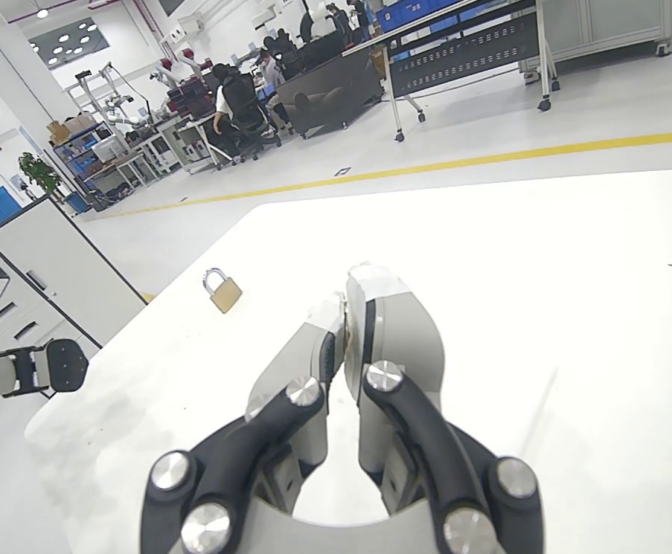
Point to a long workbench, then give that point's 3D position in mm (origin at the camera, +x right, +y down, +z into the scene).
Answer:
(464, 27), at (882, -1698, 2403)

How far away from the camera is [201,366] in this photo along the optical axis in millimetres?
443

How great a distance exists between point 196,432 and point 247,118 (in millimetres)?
4836

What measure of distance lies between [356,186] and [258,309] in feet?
7.529

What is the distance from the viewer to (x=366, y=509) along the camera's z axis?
0.769ft

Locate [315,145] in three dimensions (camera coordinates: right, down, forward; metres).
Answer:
(-0.184, -1.511, 4.060)

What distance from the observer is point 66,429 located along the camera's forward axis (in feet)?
1.542

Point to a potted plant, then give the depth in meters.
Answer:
(38, 171), 4.928 meters

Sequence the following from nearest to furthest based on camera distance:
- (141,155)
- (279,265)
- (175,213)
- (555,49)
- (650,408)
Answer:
(650,408)
(279,265)
(555,49)
(175,213)
(141,155)

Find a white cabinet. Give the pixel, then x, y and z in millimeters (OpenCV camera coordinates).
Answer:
(70, 265), at (-1484, -77, 1951)

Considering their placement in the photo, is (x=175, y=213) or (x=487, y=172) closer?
(x=487, y=172)

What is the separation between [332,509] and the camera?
24.3 centimetres

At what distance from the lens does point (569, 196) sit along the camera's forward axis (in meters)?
0.395

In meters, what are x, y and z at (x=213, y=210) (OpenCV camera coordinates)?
(-1.214, -0.703, 3.659)

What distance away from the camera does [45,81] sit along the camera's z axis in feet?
15.437

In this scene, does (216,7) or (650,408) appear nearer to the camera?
(650,408)

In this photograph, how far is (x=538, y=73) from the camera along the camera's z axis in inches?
116.16

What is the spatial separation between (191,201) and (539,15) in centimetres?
371.1

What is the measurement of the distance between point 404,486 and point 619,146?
2231 mm

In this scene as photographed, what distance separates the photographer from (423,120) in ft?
10.385
